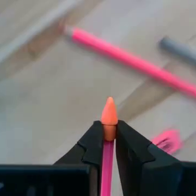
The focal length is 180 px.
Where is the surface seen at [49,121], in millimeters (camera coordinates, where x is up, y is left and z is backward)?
(-21, 44, -159)

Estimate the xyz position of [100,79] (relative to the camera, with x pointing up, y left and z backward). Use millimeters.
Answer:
(17, -2, -164)

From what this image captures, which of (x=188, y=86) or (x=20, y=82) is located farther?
(x=188, y=86)

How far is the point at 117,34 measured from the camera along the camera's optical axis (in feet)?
0.530

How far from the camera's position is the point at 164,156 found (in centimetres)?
6.5

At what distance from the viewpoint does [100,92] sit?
0.166m

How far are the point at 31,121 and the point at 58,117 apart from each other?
2.5 centimetres

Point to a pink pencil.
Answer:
(106,158)

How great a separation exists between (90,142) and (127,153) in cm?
1.8

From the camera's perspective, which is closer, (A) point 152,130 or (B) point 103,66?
(B) point 103,66

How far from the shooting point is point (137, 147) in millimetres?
73

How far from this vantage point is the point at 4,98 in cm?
14.8

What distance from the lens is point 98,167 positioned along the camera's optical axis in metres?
0.064

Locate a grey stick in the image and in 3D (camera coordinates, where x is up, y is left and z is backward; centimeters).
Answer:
(194, 56), at (4.2, -9.8, -18.1)

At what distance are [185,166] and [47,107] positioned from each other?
0.439ft

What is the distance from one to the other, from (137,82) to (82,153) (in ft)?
0.394

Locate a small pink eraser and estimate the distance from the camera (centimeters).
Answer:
[166,140], 18.6 centimeters

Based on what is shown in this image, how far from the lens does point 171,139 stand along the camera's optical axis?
0.615ft

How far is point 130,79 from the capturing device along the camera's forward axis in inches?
6.70

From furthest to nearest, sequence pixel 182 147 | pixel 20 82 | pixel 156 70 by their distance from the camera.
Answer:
pixel 182 147, pixel 156 70, pixel 20 82
